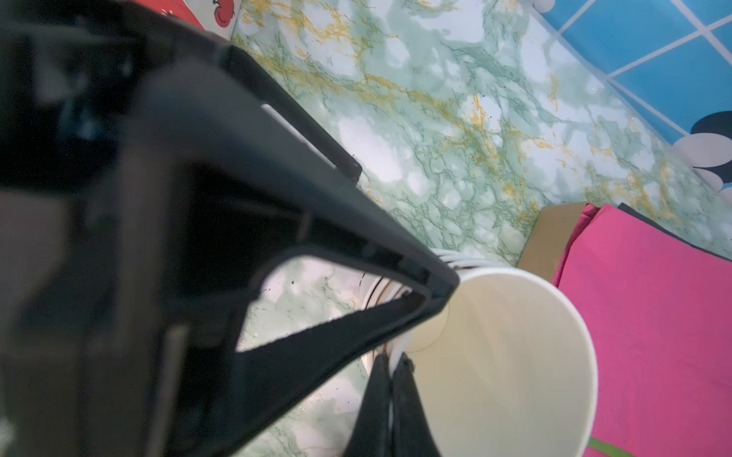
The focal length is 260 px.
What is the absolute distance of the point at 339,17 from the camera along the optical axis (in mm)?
277

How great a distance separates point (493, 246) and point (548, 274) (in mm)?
60

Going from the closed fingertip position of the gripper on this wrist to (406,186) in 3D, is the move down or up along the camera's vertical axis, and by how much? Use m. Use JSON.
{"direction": "up", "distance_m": 0.086}

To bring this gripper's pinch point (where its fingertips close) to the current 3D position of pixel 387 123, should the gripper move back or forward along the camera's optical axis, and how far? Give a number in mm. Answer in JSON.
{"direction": "forward", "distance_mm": 185}

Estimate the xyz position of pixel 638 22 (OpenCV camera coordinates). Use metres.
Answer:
(0.273, -0.204, 0.276)

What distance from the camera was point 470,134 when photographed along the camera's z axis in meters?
0.290

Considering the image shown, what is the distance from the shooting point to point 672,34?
10.48 inches

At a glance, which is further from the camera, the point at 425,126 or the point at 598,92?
the point at 598,92

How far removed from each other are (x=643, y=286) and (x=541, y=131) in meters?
0.181

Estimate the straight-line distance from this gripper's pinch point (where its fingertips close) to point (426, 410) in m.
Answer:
0.060

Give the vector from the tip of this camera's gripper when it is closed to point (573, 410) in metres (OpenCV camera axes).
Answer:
(0.074, 0.020, 0.006)

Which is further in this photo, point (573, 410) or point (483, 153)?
point (483, 153)

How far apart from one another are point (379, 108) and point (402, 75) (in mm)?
44

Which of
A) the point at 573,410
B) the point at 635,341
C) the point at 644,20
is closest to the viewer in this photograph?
the point at 573,410

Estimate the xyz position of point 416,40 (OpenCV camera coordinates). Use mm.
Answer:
(33, -190, 286)

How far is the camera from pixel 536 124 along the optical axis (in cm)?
29.9

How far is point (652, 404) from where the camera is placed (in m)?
0.247

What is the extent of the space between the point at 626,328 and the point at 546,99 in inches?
9.68

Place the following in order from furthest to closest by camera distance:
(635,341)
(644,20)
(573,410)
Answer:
1. (644,20)
2. (635,341)
3. (573,410)

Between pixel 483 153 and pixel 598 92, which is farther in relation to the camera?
pixel 598 92

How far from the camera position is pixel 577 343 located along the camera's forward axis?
0.100 meters

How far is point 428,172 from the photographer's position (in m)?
0.282

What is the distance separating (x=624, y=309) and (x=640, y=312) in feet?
0.058

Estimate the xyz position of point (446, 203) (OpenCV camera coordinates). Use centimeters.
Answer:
(6.6, -1.8, 28.3)

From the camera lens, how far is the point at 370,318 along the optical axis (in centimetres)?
7.2

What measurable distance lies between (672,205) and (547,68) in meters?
0.225

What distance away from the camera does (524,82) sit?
0.300 metres
